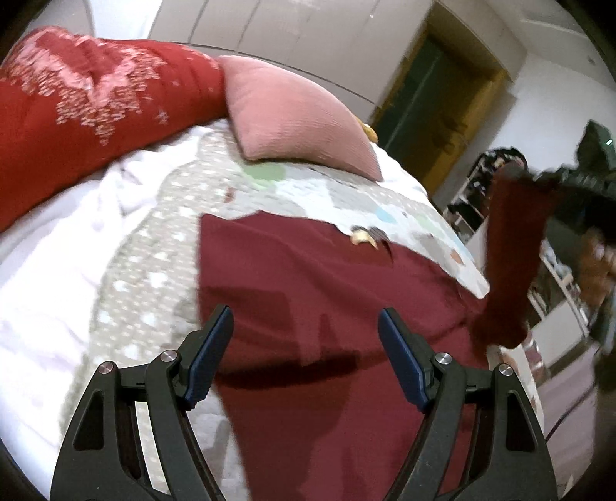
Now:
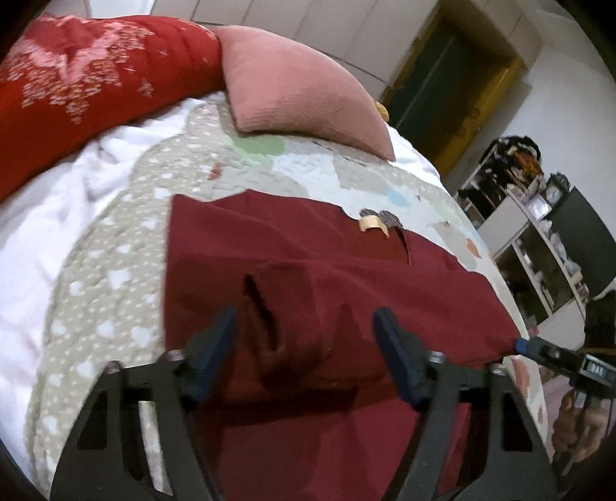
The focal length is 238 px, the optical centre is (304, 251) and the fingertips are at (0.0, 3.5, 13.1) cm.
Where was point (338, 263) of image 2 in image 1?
[336, 271]
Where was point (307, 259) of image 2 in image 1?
[311, 267]
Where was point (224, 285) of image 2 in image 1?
[246, 287]
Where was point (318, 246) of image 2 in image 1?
[319, 257]
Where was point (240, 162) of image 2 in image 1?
[249, 187]
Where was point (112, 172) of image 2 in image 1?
[137, 192]
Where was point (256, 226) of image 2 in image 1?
[269, 239]
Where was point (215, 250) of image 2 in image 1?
[239, 257]
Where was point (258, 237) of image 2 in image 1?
[272, 247]
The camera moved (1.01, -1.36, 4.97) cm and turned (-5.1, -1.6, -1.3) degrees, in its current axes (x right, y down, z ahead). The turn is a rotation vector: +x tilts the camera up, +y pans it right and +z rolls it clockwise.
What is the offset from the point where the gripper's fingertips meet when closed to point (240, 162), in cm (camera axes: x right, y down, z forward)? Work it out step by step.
Same point in image 1: (249, 187)
Lens distortion: too large to triangulate
Depth: about 27.2 cm
Right of the camera: about -7.9 cm
Down from the camera: about -11.0 cm
From the fingertips = (right, down, depth) - fingertips = (-7.9, -11.0, 27.2) - (0.0, 3.5, 13.1) = (-7.9, -14.5, 14.1) cm
Between the fingers? no
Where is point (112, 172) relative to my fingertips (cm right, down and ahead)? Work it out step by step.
Same point in image 1: (137, 192)
Lens distortion: too large to triangulate
Depth: about 17.9 cm
Right of the camera: about -20.1 cm
Down from the camera: about -8.3 cm
From the fingertips = (right, down, depth) - fingertips = (-20.1, -8.3, 17.9) - (0.0, 3.5, 13.1) = (-20.1, -11.8, 4.8) cm
Between the fingers? no
